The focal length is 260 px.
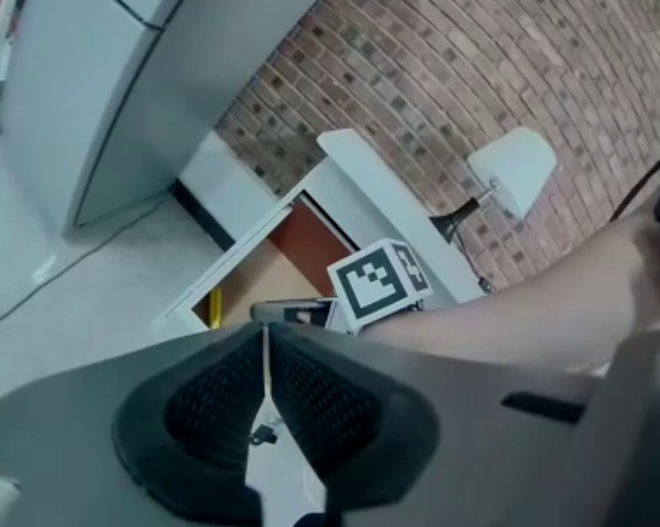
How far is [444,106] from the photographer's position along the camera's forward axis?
765 millimetres

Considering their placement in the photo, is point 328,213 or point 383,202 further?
point 328,213

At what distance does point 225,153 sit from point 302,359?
100.7cm

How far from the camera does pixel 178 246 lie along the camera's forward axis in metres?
0.910

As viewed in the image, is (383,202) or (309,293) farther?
(309,293)

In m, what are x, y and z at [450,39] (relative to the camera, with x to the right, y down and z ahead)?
(0.436, -0.674, 0.649)

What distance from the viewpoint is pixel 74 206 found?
0.463m

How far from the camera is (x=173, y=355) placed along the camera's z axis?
71mm

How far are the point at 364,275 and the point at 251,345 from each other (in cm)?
16.9

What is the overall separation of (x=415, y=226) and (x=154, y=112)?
2.088 feet

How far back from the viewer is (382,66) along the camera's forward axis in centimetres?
71.8

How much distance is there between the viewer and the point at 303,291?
54.6cm

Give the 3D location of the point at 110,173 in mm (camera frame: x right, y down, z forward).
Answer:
(-569, -214, 505)

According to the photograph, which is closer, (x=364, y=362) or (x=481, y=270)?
(x=364, y=362)

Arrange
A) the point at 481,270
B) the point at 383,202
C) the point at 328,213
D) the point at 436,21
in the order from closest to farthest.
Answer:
the point at 383,202 → the point at 328,213 → the point at 436,21 → the point at 481,270

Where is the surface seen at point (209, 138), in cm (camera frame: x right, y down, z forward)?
(-46.0, -48.3, 87.0)

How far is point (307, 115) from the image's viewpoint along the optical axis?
2.703 feet

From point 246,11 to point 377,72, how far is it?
0.481 m

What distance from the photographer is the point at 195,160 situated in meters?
0.914

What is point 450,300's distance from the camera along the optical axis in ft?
1.331

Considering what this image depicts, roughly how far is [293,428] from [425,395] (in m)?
0.065

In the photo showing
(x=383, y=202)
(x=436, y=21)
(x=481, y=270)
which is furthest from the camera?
(x=481, y=270)

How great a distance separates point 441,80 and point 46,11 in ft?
3.722
